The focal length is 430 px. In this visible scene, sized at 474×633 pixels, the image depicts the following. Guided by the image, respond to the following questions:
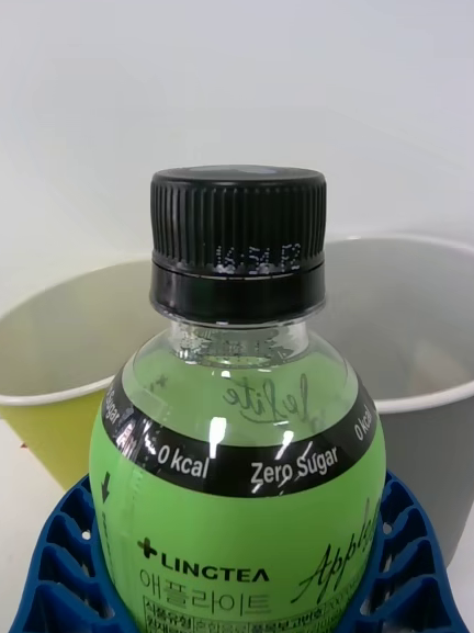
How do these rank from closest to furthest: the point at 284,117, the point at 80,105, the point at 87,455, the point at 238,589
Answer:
the point at 238,589, the point at 87,455, the point at 284,117, the point at 80,105

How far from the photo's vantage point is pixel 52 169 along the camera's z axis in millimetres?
397

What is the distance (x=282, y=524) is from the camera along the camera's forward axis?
0.244 feet

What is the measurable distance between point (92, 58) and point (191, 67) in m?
0.09

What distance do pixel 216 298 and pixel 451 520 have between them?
29.9 centimetres

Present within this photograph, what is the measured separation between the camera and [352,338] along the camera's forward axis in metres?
0.40

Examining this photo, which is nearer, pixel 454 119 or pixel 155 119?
pixel 454 119

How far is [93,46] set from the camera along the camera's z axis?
0.34 m

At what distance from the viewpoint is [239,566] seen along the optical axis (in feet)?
0.25

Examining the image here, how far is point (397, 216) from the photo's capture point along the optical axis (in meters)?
0.35

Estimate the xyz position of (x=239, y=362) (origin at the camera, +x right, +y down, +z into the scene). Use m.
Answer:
(0.001, 0.009, 0.082)

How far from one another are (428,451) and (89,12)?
1.269 feet

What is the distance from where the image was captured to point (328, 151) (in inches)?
13.18

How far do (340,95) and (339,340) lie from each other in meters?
0.21

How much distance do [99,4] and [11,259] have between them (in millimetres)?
258

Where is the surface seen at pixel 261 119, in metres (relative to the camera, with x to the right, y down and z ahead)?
(0.019, -0.153, 0.334)

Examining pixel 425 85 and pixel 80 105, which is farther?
pixel 80 105

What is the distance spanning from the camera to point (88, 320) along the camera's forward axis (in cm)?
44.2

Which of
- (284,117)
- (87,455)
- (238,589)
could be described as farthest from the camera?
(284,117)

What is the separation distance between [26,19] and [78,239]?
0.18 meters

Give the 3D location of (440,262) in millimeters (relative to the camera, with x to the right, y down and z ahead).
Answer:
(157, -42, 333)

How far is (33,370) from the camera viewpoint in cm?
40.5
